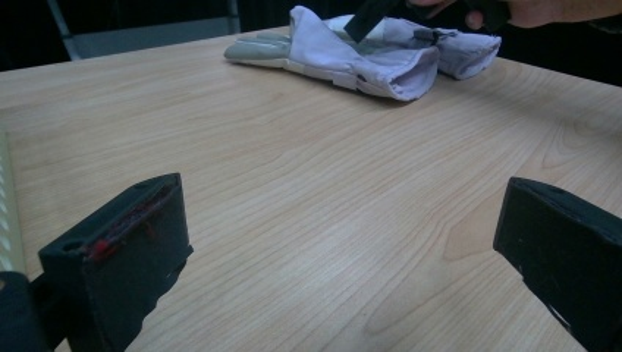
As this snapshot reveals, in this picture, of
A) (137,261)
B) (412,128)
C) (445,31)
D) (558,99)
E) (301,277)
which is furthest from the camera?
(445,31)

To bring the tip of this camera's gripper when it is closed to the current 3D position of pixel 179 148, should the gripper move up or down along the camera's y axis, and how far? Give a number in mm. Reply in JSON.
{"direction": "up", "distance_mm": 28}

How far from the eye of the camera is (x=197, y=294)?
143 mm

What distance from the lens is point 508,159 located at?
9.24 inches

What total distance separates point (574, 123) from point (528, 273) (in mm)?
280

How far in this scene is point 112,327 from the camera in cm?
6.0

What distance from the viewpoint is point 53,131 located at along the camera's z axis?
258mm

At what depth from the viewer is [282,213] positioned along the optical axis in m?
0.186

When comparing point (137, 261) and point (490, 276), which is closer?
point (137, 261)

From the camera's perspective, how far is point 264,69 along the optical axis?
0.387 meters

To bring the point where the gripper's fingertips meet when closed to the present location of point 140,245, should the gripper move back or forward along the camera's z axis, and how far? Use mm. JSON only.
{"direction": "back", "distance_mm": 46}

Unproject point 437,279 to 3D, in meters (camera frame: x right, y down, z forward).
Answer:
(0.060, 0.049, 0.151)

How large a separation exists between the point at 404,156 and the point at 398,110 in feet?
0.255

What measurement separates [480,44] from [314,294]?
0.371 metres

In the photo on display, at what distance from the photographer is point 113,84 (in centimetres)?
34.3

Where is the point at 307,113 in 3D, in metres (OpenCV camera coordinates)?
(-0.004, -0.057, 0.292)

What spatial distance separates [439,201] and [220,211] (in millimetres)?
132

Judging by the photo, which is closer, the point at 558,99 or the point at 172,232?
the point at 172,232

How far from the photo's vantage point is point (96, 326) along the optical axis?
2.26 inches

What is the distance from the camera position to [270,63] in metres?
0.378

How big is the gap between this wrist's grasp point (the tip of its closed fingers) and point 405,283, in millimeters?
65

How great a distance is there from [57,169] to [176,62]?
9.24 inches

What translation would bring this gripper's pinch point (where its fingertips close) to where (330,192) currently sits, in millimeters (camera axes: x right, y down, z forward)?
(3, 3, 88)

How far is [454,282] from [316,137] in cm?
15.0

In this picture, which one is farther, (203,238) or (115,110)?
(115,110)

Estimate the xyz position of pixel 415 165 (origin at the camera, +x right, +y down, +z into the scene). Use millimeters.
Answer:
(75, -8, 228)

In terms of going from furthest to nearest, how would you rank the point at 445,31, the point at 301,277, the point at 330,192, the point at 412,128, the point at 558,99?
the point at 445,31 → the point at 558,99 → the point at 412,128 → the point at 330,192 → the point at 301,277
